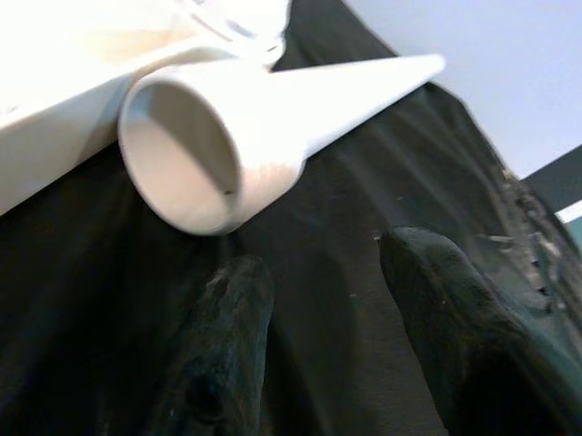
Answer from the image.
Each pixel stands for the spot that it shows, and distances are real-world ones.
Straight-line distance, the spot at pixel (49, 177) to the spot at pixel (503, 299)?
0.129 m.
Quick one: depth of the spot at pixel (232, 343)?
0.066 m.
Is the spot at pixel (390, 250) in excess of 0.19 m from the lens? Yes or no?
No.
